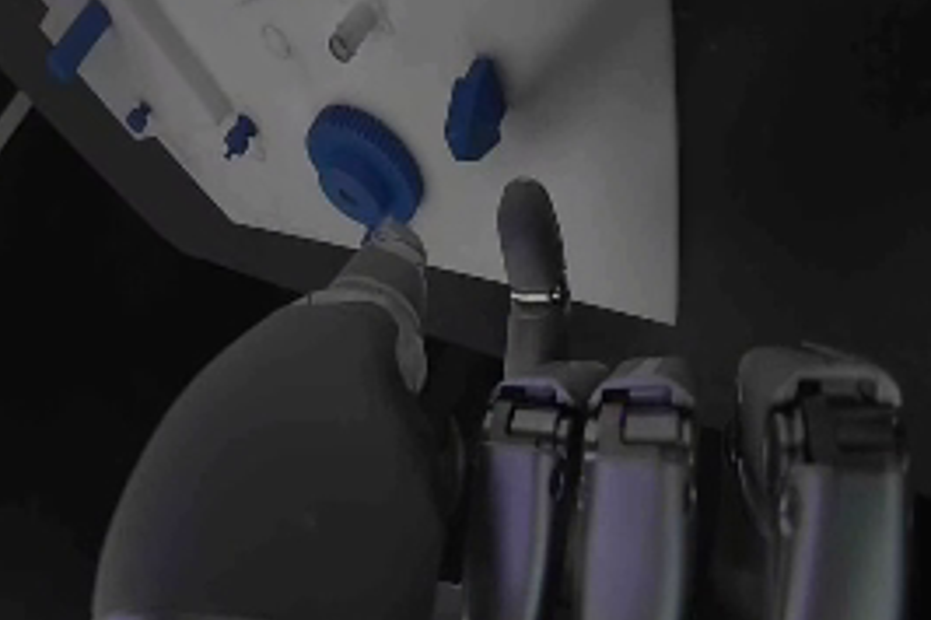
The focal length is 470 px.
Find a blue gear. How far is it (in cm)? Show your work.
Position in the image: (365, 173)
Edges: (316, 122), (410, 216)
Apparent size = √((410 − 316)² + (216 − 122)²) = 133 px
Actual size ≈ 5.6 cm
Depth = focal length × actual size / apparent size = 470 × 5.6 / 133 = 19.8 cm
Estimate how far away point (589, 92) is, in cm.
13.8
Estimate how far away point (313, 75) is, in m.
0.194
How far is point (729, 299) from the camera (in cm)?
18.4
